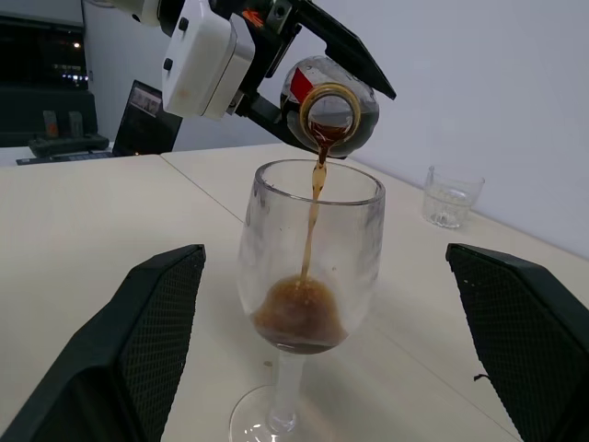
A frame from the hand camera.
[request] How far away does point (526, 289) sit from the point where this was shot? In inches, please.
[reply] I'd say 3 in.
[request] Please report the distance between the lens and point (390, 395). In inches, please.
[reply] It's 11 in away.
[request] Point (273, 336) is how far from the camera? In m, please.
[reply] 0.19 m from the camera.
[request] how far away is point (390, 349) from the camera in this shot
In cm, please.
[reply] About 33 cm from the camera.
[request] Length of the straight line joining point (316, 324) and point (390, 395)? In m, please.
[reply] Close to 0.15 m.
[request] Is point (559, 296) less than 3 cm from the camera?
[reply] Nope
